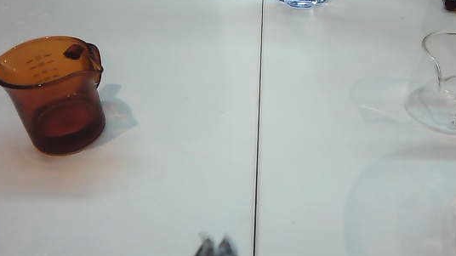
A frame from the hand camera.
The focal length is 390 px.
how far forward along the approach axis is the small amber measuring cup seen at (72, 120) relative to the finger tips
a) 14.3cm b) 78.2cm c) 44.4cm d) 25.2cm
a
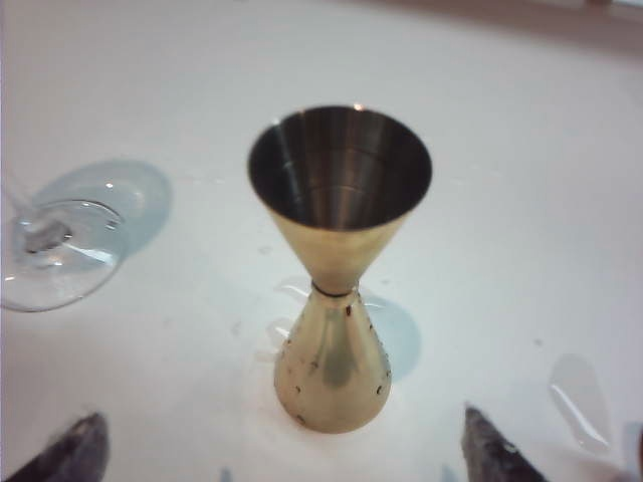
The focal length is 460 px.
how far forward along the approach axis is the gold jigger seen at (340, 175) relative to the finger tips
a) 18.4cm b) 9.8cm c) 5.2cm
c
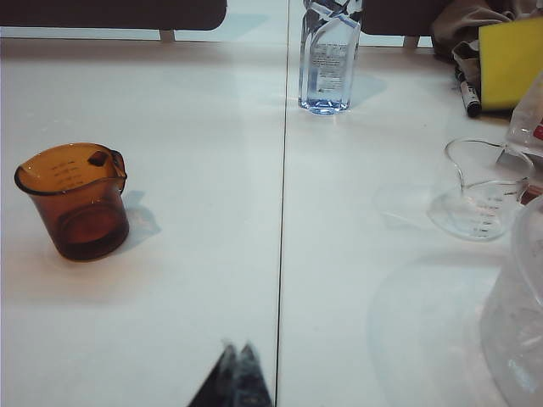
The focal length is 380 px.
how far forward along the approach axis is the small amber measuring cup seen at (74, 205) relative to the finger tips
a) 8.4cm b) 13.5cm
b
